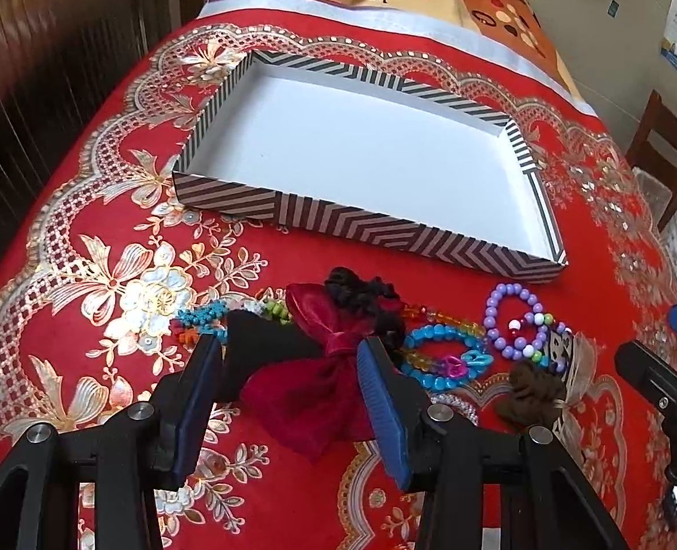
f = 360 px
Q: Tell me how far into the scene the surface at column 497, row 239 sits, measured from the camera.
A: 30.5 cm from the camera.
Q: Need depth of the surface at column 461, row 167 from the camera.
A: It's about 34.9 cm away.
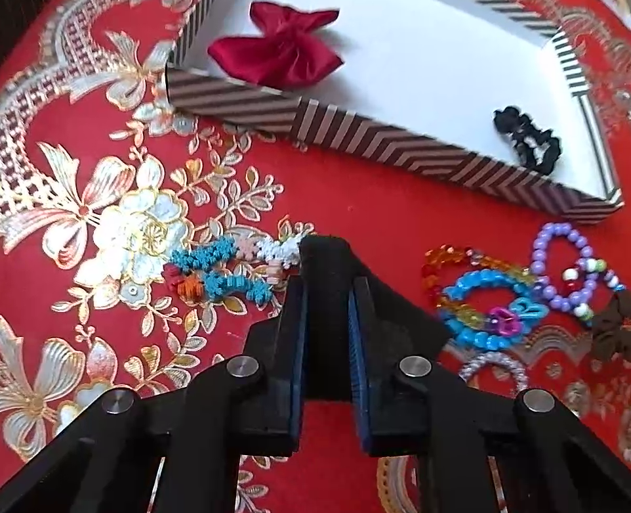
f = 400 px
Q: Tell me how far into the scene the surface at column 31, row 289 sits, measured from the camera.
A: 17.0 cm from the camera.
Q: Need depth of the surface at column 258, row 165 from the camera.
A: It's about 22.4 cm away.
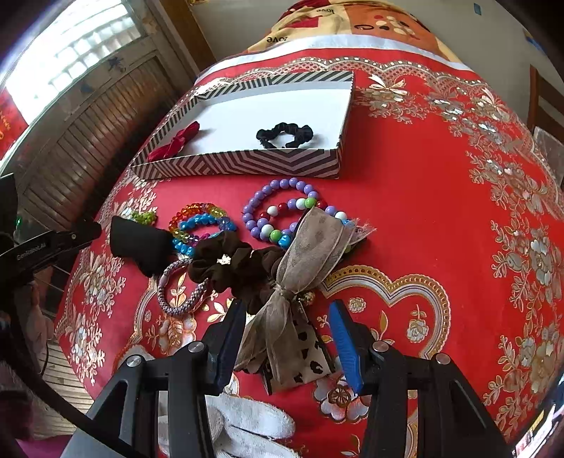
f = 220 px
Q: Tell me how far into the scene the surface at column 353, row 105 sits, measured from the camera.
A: 25.1 cm from the camera.
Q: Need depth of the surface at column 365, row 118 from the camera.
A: It's about 23.0 cm away.
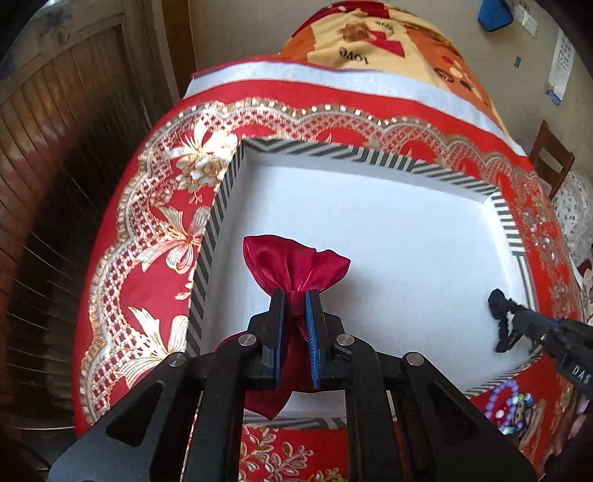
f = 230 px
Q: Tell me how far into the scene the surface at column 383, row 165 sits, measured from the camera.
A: 21.7 cm from the camera.
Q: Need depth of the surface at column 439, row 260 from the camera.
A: It's about 18.9 cm away.
